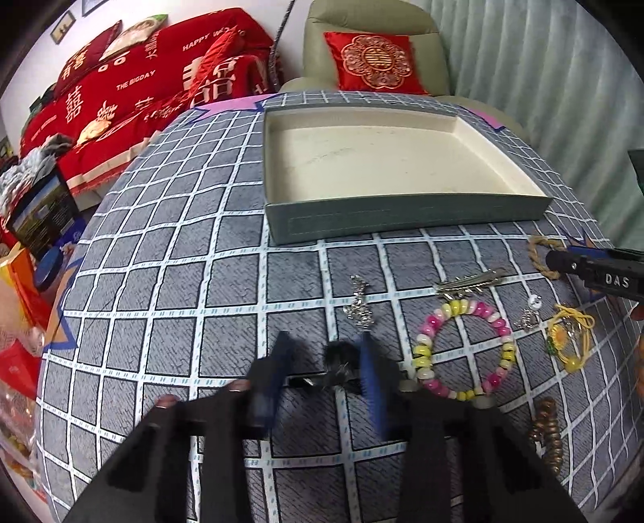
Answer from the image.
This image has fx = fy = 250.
Depth reading at pixel (320,252)?
(a) 11.2 inches
(b) 6.4 inches
(c) 3.7 inches
b
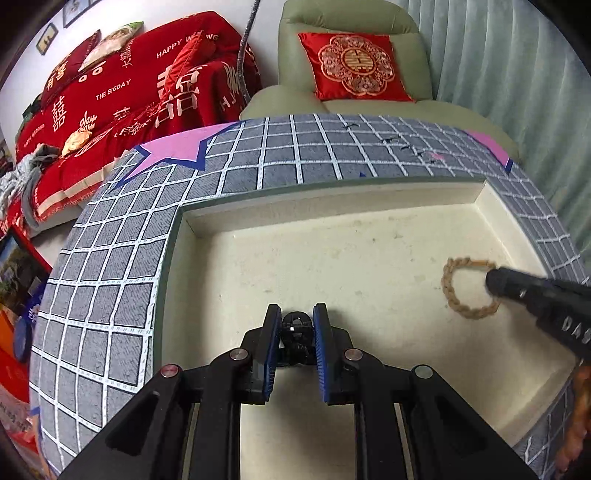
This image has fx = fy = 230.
Depth reading at pixel (218,81)?
(a) 89.7 inches
(b) 43.6 inches
(c) 21.2 inches
(d) 10.3 inches
c
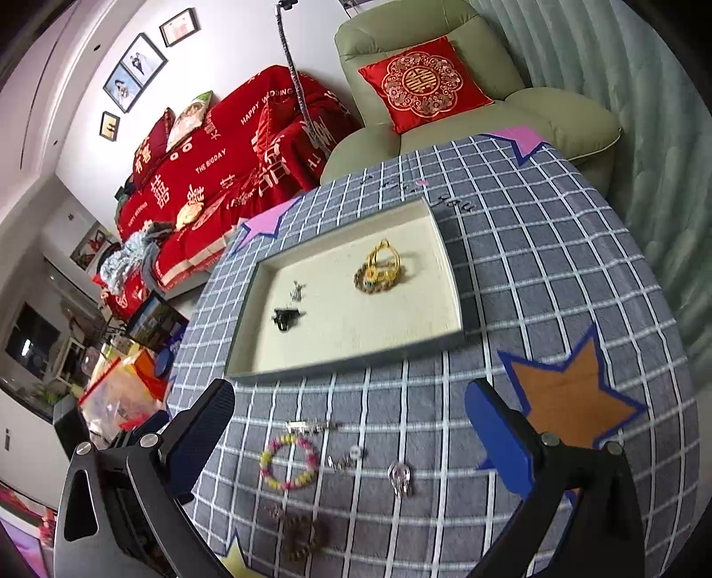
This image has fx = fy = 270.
Depth reading at pixel (476,330)?
(a) 5.9 inches
(b) 9.4 inches
b
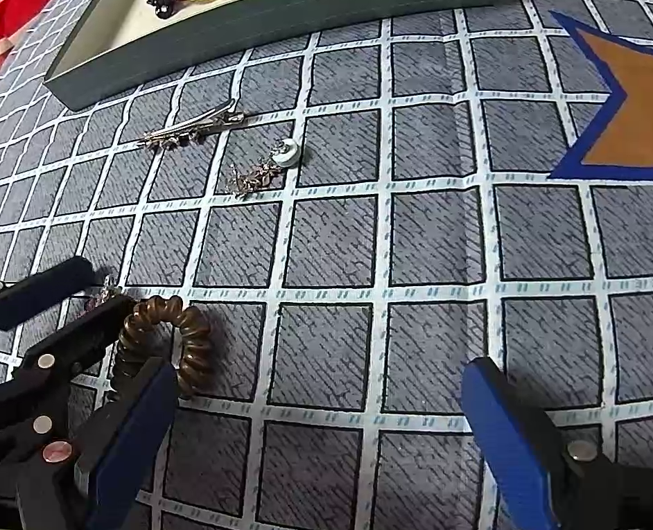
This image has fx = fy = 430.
Depth reading at pixel (312,440)?
(a) 1.2 inches
(b) 2.5 inches
(c) 5.2 inches
(d) 0.6 inches
c
